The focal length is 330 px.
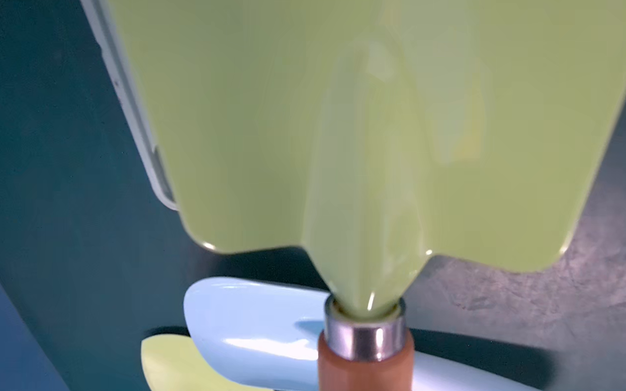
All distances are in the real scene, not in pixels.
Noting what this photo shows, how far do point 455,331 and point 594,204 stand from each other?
0.082 meters

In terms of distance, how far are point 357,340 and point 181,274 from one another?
0.485 ft

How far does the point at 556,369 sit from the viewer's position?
0.142 m

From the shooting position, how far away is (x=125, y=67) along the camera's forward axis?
5.57 inches

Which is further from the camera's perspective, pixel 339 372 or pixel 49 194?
pixel 49 194

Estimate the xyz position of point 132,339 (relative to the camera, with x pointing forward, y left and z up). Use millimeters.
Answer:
(230, 117, -90)

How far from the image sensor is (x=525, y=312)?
0.446 ft

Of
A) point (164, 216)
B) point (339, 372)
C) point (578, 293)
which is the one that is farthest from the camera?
point (164, 216)

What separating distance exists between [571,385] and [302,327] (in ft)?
0.467

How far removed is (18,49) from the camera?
162mm

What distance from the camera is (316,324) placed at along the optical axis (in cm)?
16.2

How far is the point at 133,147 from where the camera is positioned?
0.542 feet

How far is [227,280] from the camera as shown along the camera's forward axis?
0.550ft

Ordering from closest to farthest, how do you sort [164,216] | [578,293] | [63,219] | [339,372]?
[339,372] → [578,293] → [164,216] → [63,219]

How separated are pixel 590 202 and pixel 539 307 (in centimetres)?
5.0

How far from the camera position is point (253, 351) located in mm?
178

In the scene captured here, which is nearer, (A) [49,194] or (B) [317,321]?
(B) [317,321]

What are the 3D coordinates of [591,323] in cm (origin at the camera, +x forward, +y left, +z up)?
(12.7, -12.6, -5.3)

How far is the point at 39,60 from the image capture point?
0.161 m

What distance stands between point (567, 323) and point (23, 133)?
0.265m

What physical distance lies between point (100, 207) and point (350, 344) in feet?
0.544

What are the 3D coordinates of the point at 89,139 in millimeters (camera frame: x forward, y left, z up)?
(171, 98, 22)

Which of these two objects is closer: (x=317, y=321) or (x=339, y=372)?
(x=339, y=372)
